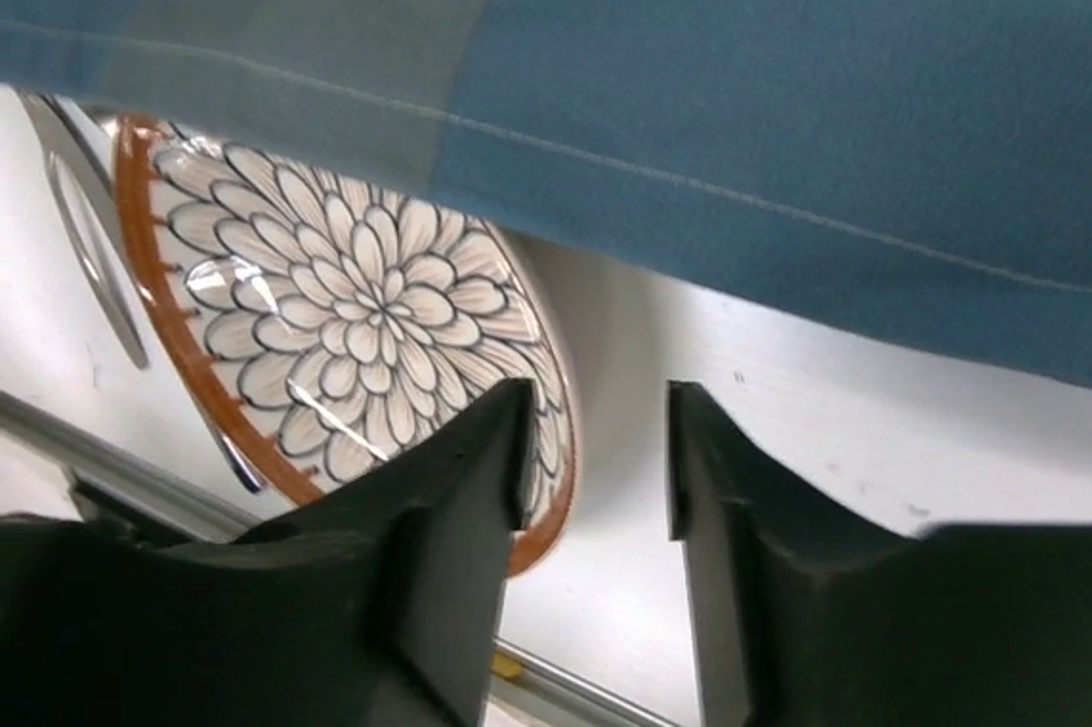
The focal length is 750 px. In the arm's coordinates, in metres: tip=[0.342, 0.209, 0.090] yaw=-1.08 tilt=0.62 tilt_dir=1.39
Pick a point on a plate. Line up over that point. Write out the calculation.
Plate: at (333, 311)
Going straight down, the gripper lands at: (710, 286)
Gap right in the picture ~ -0.160 m
Gap up in the picture ~ -0.056 m
Picture right, in the arm's axes = (cos(yaw), sin(yaw)) = (cos(-1.08), sin(-1.08)) = (0.471, -0.882)
Picture up, in the arm's axes = (-sin(yaw), cos(yaw)) = (0.882, 0.471)
Move = gap right * picture right + gap up * picture up = -0.160 * (0.471, -0.882) + (-0.056) * (0.882, 0.471) = (-0.125, 0.115) m
New position = tip + move = (0.342, 0.209) + (-0.125, 0.115) = (0.217, 0.324) m
Distance to move = sqrt((-0.125)**2 + 0.115**2) = 0.170 m
Lined up already (within 0.02 m)? 0.170 >= 0.02, so no
